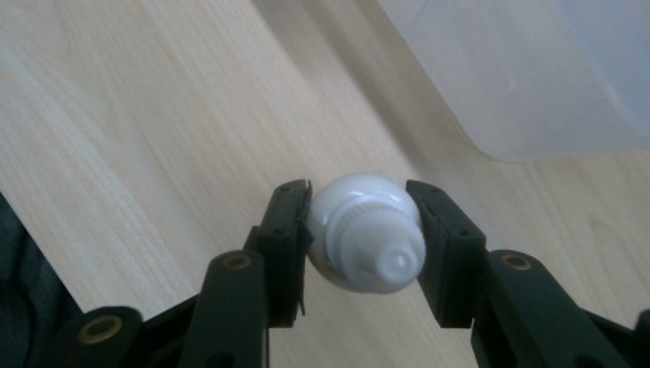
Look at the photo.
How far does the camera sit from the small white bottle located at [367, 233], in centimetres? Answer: about 7.4 cm
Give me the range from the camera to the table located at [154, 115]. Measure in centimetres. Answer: about 16.9 cm
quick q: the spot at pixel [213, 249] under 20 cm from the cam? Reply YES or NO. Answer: YES
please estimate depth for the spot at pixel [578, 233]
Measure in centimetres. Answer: about 18.4 cm
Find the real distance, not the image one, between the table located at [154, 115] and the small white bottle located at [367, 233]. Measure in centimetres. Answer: about 14.3 cm
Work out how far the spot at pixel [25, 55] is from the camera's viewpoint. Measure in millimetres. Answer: about 165 mm
